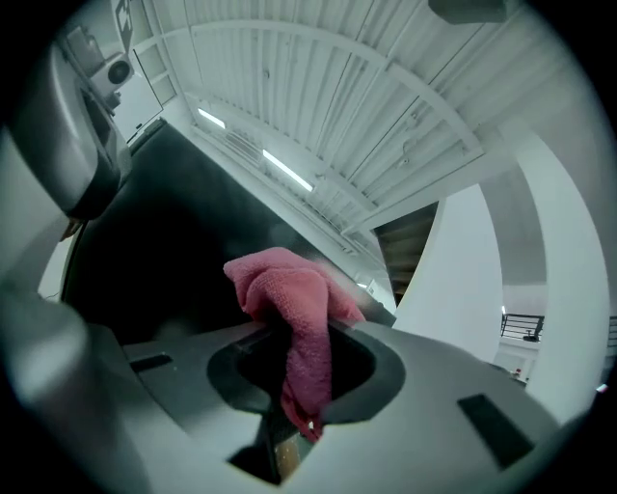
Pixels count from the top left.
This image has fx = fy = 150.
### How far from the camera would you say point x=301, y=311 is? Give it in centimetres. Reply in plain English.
In this image, the depth of point x=301, y=311 is roughly 8.6 cm.

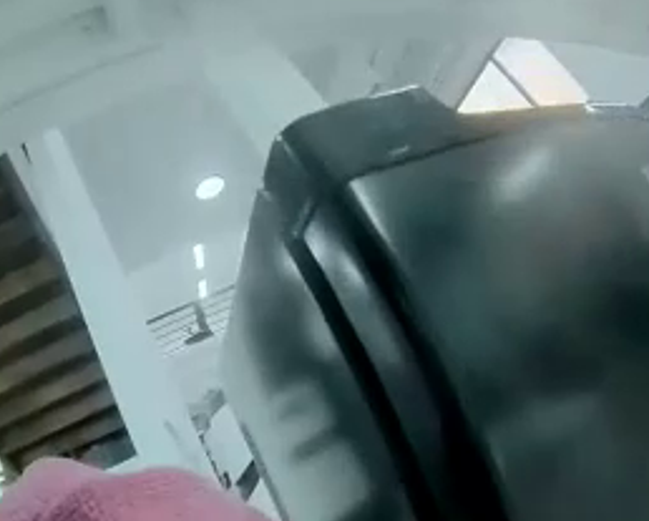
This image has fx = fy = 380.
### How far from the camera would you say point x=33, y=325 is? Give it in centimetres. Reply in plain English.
In this image, the depth of point x=33, y=325 is roughly 186.1 cm.

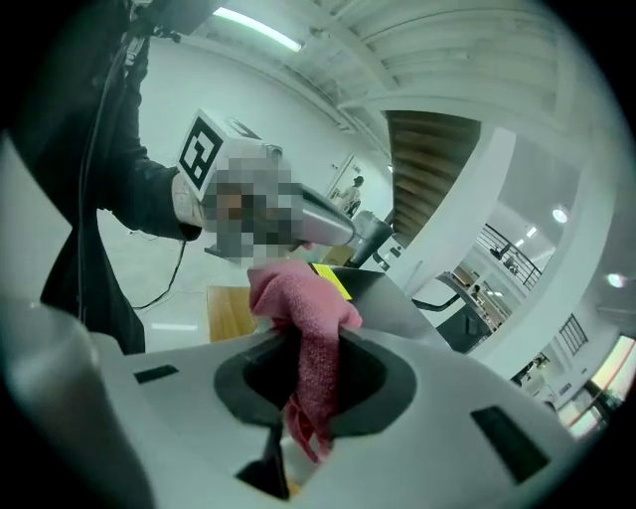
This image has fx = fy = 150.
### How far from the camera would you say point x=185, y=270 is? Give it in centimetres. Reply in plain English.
In this image, the depth of point x=185, y=270 is roughly 131.2 cm.

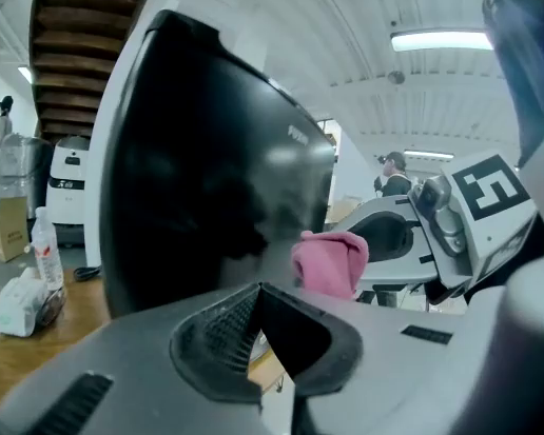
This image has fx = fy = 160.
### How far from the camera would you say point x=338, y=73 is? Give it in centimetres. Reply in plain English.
In this image, the depth of point x=338, y=73 is roughly 170.5 cm.

